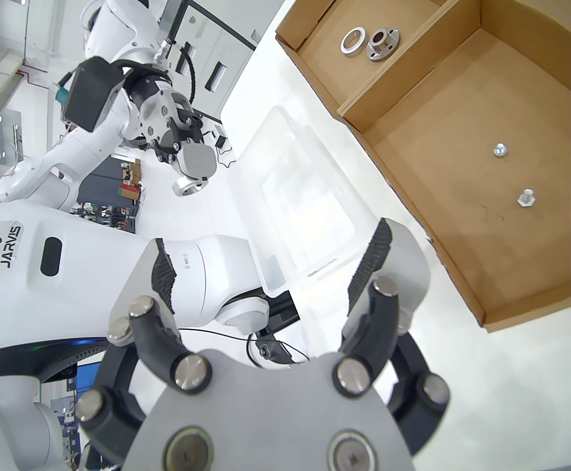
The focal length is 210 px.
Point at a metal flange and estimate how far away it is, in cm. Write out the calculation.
Location: (382, 43)
Edge pixels: (369, 59), (395, 29)
Size in the image = sqrt((395 - 369)^2 + (59 - 29)^2) = 40 px
Actual size ≈ 5.9 cm
Depth = focal length * actual size / size in the image = 210 * 5.9 / 40 = 31.0 cm
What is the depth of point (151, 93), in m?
0.267
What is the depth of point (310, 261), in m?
0.421
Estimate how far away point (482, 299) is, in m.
0.228
